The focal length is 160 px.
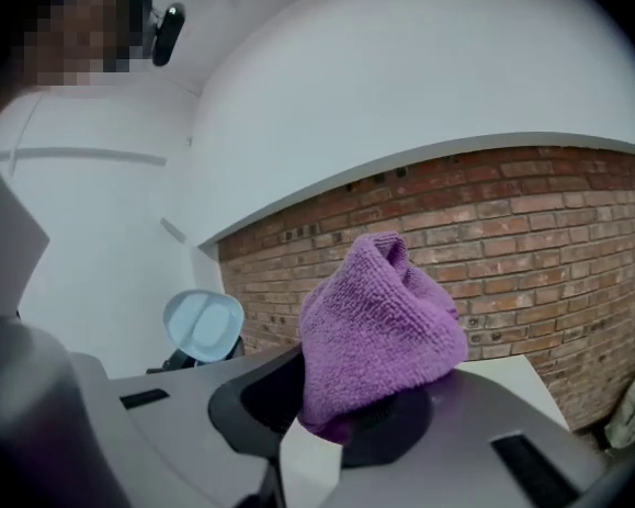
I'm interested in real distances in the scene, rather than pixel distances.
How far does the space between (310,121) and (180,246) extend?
1.11 meters

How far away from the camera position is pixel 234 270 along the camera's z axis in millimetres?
1039

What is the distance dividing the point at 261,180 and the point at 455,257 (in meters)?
0.75

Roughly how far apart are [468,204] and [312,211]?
22.42 inches

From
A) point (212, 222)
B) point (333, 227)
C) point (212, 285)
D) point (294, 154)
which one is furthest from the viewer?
point (212, 285)

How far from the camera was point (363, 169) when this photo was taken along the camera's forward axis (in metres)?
0.46

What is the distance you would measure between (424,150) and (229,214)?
2.698 feet

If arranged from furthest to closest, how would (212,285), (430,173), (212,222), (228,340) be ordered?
1. (212,285)
2. (212,222)
3. (430,173)
4. (228,340)

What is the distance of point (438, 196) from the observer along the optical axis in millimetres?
442

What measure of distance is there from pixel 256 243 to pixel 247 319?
52.3cm

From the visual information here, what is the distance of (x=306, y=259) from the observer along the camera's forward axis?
28.32 inches

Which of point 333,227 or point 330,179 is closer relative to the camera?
point 330,179

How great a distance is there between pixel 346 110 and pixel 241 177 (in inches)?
20.41

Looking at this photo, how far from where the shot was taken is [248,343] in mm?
1035

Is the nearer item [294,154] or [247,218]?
[294,154]

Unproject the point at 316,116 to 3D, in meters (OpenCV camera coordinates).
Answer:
(-0.006, -0.468, 0.478)

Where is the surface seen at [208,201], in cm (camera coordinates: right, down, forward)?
(-64.9, -32.0, 87.8)

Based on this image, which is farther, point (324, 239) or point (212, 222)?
point (212, 222)

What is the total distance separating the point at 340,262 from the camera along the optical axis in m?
0.64

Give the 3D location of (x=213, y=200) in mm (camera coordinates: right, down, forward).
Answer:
(-598, -313, 849)

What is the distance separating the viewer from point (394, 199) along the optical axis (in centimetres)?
51.7

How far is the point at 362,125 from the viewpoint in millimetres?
405

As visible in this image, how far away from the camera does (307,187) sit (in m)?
0.53
